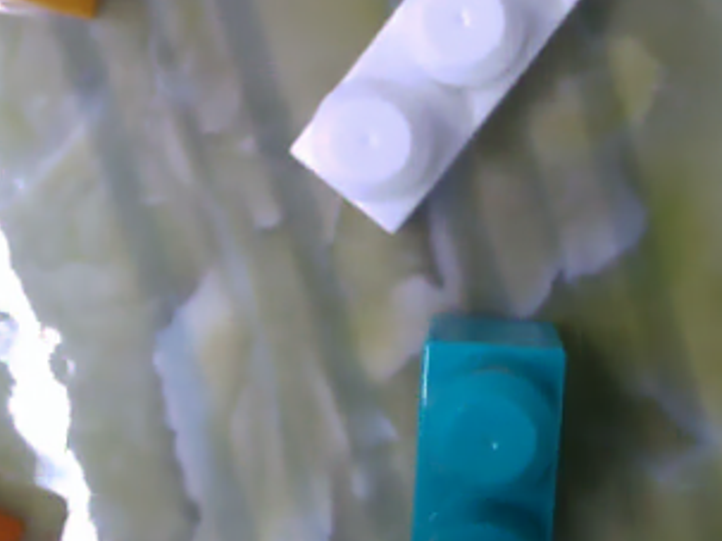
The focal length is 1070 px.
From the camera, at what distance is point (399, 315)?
274 mm

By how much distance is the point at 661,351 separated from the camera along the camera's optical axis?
0.265 meters

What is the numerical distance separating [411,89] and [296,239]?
5.8 centimetres

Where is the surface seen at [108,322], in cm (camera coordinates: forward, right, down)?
(28.6, -6.4, 1.3)

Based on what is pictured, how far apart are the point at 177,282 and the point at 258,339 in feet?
0.082

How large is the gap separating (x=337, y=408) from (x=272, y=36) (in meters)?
0.095

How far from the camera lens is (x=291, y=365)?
280 mm

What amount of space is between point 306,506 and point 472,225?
3.37 inches

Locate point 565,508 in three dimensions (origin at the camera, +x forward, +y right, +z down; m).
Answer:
(0.273, 0.053, 0.062)

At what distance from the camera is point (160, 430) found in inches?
11.31

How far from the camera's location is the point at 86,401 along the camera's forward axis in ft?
0.949

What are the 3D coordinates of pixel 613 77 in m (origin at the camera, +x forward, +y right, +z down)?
(0.259, 0.062, -0.047)

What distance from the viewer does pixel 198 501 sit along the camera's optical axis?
0.944 ft

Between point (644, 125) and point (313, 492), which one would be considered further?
point (313, 492)

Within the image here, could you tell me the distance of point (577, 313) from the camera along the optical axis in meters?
0.267

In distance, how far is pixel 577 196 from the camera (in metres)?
0.264

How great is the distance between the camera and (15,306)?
0.949ft

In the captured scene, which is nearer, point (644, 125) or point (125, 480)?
point (644, 125)

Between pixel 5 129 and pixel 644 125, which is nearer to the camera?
pixel 644 125

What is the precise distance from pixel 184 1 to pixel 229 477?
12.1 cm

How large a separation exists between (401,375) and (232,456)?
0.049 m
